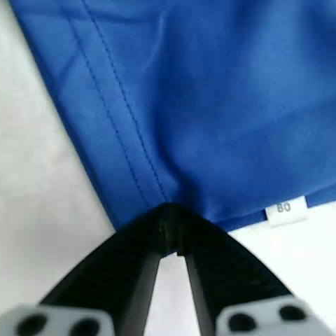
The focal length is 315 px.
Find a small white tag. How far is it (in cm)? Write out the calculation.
Pixel: (284, 208)
Edges: (267, 218), (307, 206)
Size in pixels = sqrt((307 - 267)^2 + (218 - 206)^2) = 42 px
True size: about 1.5 cm
Distance from the camera = focal length * true size / size in pixels = 315 * 1.5 / 42 = 11.2 cm
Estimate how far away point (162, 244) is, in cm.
11.3
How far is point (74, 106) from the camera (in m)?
0.113
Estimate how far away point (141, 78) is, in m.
0.112
